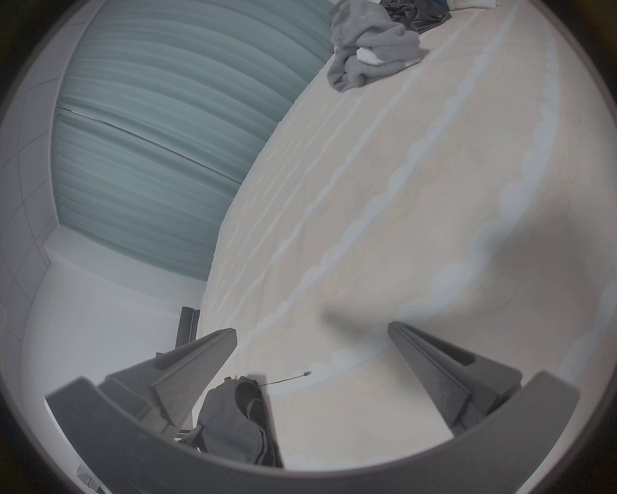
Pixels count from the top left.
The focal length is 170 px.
Operator: Using depth, how far is point column 283, row 340 from point column 261, row 142?
1) 3766 mm
2) 864 mm
3) 2306 mm
4) 1412 mm
Robot: 4
Operator: please estimate depth for point column 261, row 142
1) 1163 mm
2) 1957 mm
Robot: 1
Operator: So how far away from us is point column 283, row 340 in this picture?
1) 277 mm
2) 154 mm
3) 500 mm
Robot: 2
Operator: Depth to point column 158, row 263, please.
1) 3006 mm
2) 1720 mm
Robot: 2
Operator: How much is the distance from point column 337, row 392 to point column 199, row 169?
1) 1624 mm
2) 7262 mm
3) 3434 mm
4) 15357 mm
Robot: 1
Operator: Is it point column 443, row 265 or point column 199, row 169 that's closer to the camera?
1) point column 199, row 169
2) point column 443, row 265
Robot: 2
Operator: So how far is point column 443, row 265 from point column 349, row 293?
1) 13 mm
2) 64 mm
3) 6 mm
4) 29 mm
Robot: 2
Operator: If I'm looking through this camera, how far away is point column 349, row 293?
1) 679 mm
2) 376 mm
3) 115 mm
4) 208 mm
Robot: 3
